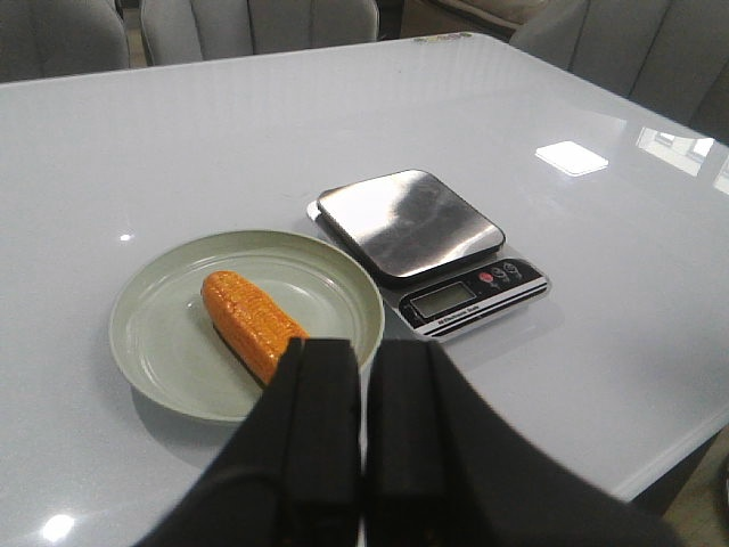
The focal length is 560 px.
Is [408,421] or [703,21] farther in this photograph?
[703,21]

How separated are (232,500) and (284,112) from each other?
2.393 ft

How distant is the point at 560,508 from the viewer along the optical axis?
0.064 m

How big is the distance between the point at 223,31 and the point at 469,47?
49.5 cm

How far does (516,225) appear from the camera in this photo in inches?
23.39

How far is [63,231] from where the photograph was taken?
0.515 metres

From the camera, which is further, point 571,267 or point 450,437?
point 571,267

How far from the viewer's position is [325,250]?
19.05 inches

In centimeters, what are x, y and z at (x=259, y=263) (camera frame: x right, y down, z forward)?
(-9.3, 1.4, 48.8)

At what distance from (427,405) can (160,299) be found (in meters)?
0.385

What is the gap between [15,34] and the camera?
934 millimetres

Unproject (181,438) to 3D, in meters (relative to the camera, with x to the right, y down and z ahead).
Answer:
(-0.118, 0.122, 0.360)

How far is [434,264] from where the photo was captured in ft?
1.529

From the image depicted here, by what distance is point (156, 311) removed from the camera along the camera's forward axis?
0.429m

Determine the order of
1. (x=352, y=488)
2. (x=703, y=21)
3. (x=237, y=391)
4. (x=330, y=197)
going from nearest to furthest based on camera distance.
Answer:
(x=352, y=488)
(x=237, y=391)
(x=330, y=197)
(x=703, y=21)

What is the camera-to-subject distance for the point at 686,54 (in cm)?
104.5

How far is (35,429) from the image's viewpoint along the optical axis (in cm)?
35.7

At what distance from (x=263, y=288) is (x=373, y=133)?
337 millimetres

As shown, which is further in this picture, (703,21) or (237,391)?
(703,21)

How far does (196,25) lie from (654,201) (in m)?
0.881

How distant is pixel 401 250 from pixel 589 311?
0.178 metres

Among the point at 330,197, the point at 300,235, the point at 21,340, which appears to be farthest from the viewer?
the point at 330,197

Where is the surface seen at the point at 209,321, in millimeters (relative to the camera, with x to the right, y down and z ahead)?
(-121, 57, 433)
